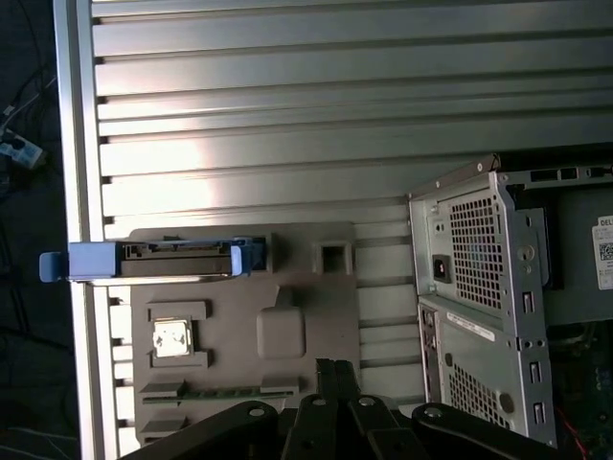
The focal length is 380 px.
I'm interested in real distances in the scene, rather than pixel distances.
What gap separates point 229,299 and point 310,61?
24.8 centimetres

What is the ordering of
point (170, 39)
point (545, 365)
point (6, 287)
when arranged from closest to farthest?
point (545, 365) → point (170, 39) → point (6, 287)

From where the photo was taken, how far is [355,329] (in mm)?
370

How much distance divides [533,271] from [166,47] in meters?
0.375

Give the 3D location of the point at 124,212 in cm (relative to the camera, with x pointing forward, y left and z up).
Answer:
(37.1, 17.8, 2.2)

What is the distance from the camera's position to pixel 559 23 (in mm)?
383

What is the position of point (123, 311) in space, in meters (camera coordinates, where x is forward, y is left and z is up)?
(0.369, 0.179, -0.076)

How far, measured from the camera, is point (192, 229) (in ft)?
1.213

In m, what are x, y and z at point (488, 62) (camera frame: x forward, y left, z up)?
(0.381, -0.186, 0.174)

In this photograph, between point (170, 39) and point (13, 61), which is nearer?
point (170, 39)

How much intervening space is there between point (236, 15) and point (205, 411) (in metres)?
0.390

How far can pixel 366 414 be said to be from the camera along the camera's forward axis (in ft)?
0.341

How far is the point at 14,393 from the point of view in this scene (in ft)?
3.831

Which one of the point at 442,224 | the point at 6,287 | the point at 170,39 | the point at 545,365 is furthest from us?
the point at 6,287

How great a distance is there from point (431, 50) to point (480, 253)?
22.9 centimetres

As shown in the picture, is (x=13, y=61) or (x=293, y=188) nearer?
(x=293, y=188)

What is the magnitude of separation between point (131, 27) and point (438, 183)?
333mm

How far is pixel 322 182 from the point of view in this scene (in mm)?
377

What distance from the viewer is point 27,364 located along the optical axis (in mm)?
1165

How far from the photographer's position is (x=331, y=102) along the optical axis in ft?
1.238

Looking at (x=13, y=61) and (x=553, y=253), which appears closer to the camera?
(x=553, y=253)

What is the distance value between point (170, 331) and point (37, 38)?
4.285 ft

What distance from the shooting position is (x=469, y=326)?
25.9 centimetres
